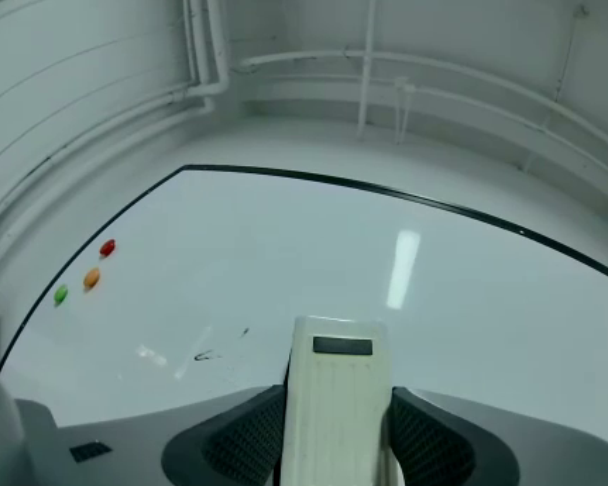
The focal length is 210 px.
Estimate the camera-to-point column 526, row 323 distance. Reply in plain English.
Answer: It's 10.7 centimetres away.
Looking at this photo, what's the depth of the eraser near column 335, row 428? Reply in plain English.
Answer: That's 7.1 centimetres.
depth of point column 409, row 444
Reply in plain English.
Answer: It's roughly 5.4 centimetres from the lens.
